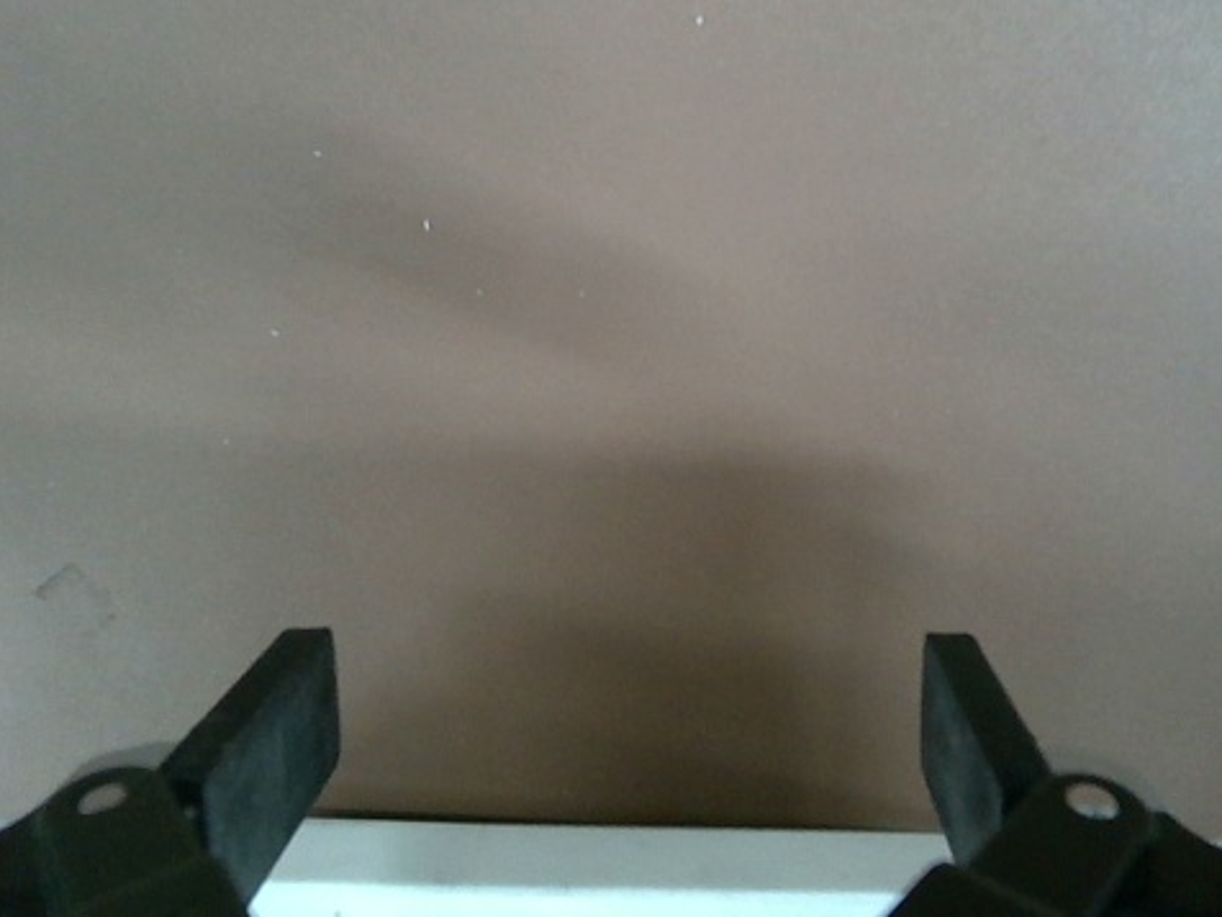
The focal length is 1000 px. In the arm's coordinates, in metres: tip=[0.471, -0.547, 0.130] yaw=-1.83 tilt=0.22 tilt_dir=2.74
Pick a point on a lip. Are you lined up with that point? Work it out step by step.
Lip: pixel (607, 866)
Going straight down, the gripper lands at: (669, 380)
Gap right in the picture ≈ -0.025 m
Gap up in the picture ≈ -0.171 m
Picture right, in the arm's axes = (cos(yaw), sin(yaw)) = (cos(-1.83), sin(-1.83)) = (-0.256, -0.967)
Picture up, in the arm's axes = (-sin(yaw), cos(yaw)) = (0.967, -0.256)
Move = gap right × picture right + gap up × picture up = -0.025 × (-0.256, -0.967) + (-0.171) × (0.967, -0.256) = (-0.159, 0.068) m
Target = tip + move = (0.471, -0.547) + (-0.159, 0.068) = (0.312, -0.479) m
Length of the move = √((-0.159)² + 0.068²) = 0.173 m
Lined up (within 0.02 m)? 0.173 ≥ 0.02, so no
